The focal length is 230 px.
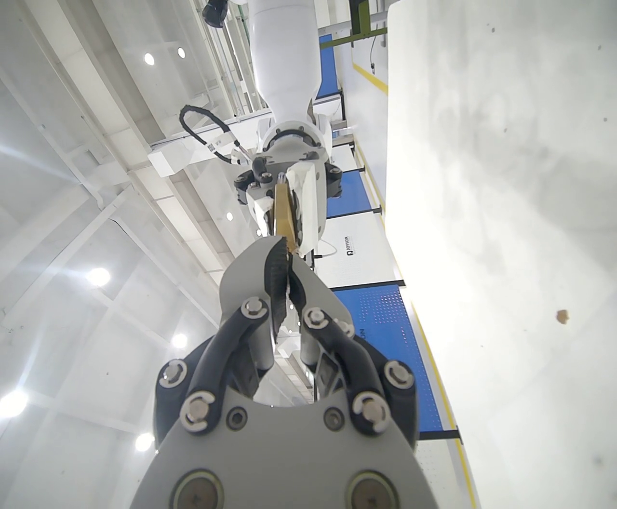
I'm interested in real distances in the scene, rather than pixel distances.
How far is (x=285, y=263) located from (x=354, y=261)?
3024mm

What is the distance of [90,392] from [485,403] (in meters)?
3.387

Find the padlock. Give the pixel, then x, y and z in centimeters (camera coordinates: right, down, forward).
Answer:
[282,218], at (-0.5, -2.1, 12.7)

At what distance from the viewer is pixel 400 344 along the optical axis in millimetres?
2193

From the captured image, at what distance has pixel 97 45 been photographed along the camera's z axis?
2.709 m

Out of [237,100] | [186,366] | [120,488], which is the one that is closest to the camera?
[186,366]

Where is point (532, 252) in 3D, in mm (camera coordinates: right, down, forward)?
(220, -4, 197)

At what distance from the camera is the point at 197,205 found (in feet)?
13.719

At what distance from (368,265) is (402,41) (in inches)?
106.71

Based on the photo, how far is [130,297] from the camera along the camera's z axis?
114.53 inches

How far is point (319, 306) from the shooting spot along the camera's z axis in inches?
3.85

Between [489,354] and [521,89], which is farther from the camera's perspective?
[489,354]

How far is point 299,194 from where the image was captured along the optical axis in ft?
0.437

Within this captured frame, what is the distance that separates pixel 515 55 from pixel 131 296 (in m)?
3.645

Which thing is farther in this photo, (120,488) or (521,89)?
(120,488)

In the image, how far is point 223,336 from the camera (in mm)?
79

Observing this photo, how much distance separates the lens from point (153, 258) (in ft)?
10.963

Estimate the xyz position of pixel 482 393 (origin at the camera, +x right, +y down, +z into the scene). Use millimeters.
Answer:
(267, 190, 302)
